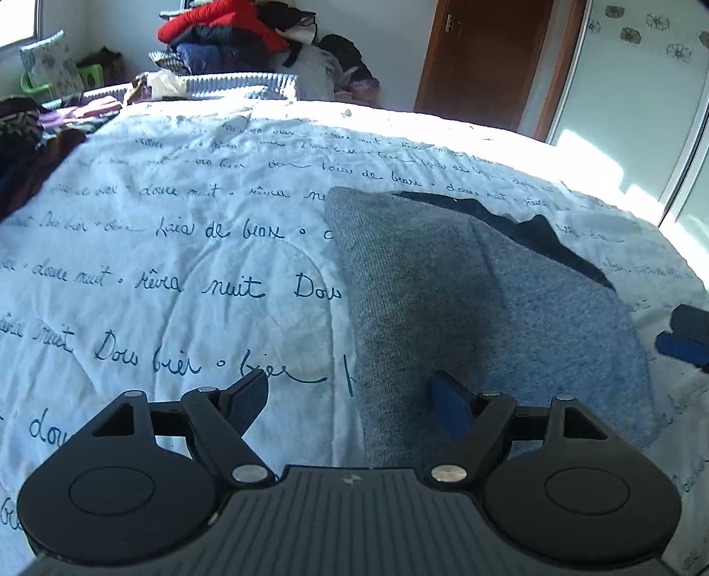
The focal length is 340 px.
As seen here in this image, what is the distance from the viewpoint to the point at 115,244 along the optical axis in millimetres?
245

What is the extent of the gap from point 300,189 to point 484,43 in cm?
253.2

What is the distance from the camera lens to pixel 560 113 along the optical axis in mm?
1227

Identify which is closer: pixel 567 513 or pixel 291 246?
pixel 567 513

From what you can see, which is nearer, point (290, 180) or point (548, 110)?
point (290, 180)

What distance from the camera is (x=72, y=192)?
11.38 inches

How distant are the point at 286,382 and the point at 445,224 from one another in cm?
15.4

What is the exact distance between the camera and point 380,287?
193 mm

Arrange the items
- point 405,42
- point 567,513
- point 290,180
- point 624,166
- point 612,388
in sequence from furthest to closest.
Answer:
point 405,42 > point 624,166 > point 290,180 > point 612,388 > point 567,513

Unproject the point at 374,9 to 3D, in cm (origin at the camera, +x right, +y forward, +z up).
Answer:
(14.0, 172.3, 189.8)

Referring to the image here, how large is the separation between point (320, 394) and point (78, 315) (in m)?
0.188

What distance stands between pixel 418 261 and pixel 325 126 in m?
0.396

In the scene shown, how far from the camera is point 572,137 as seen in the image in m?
1.176

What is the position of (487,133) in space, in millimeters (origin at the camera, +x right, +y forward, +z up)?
(292, 651, 340)

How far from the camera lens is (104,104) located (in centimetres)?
64.7

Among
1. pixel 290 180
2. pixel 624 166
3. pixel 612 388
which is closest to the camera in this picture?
pixel 612 388

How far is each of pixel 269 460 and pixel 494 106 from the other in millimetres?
2855

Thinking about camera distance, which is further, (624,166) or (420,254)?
(624,166)

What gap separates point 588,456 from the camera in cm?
5.4

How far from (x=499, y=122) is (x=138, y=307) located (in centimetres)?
287.8

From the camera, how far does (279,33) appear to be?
4.785 feet

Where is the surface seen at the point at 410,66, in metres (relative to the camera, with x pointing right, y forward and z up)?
(0.410, 2.044, 1.603)

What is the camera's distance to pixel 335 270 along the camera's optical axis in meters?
0.253
